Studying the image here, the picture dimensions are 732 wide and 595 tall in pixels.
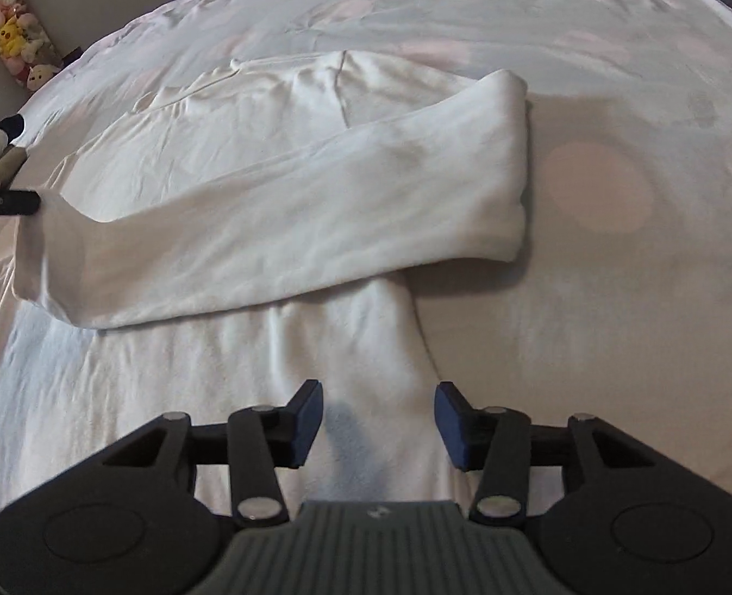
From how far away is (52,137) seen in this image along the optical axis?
47.6 cm

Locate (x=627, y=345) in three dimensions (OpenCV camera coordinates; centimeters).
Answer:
(12.2, 2.3, 16.2)

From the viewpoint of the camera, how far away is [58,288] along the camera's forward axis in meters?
0.216

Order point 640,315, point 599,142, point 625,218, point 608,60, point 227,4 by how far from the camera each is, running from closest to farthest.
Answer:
1. point 640,315
2. point 625,218
3. point 599,142
4. point 608,60
5. point 227,4

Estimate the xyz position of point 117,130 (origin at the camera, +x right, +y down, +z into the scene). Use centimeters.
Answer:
(-28.7, -19.0, 37.6)

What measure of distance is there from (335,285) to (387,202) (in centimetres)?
5.3

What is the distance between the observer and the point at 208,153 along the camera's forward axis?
29.7 centimetres

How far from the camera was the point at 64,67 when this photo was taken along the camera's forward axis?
1463mm

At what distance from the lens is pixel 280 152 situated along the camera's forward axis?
269 millimetres

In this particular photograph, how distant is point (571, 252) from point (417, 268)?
0.269 ft

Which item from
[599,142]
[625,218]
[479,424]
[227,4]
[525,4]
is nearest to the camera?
[479,424]

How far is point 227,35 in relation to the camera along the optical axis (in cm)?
46.3

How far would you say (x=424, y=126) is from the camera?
9.17 inches

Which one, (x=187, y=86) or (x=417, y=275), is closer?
(x=417, y=275)

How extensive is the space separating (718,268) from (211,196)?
325mm

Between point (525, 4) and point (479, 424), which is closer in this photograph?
point (479, 424)

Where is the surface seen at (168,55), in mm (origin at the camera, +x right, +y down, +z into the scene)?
(-309, -371, 494)

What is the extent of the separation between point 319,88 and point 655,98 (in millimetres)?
272

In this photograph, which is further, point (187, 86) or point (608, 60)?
point (187, 86)

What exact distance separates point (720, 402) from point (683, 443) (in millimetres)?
31

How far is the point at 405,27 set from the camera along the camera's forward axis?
341 millimetres

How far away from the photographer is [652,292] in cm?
17.0

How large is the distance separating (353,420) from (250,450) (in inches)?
4.01
